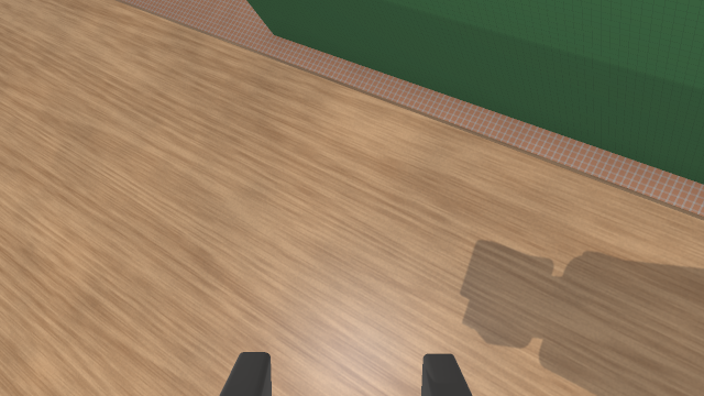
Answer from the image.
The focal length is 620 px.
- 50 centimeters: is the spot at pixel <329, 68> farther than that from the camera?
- Yes
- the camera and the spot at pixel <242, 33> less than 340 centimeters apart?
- Yes
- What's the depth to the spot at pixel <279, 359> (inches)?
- Close to 8.4 inches.
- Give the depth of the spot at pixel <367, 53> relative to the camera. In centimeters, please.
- The depth is 116.0 centimeters.
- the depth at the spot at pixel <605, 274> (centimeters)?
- 18.5 centimeters or so.
